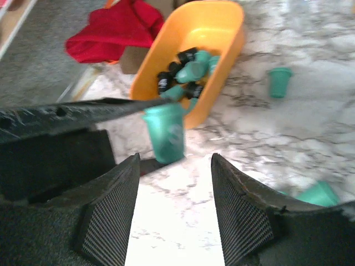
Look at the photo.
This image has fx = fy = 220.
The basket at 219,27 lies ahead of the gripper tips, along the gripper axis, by 363 millimetres.
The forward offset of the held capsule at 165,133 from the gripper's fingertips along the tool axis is 32 millimetres.
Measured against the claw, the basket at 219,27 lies right.
